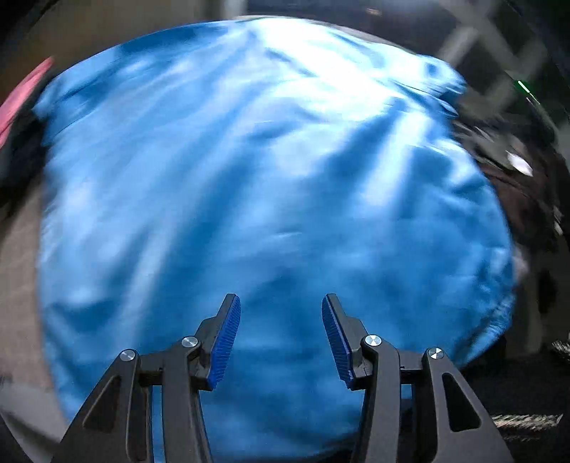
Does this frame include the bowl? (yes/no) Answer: No.
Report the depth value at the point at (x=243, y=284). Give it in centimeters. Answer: 16 cm.
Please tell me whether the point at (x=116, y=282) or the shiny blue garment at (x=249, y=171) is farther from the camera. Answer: The shiny blue garment at (x=249, y=171).
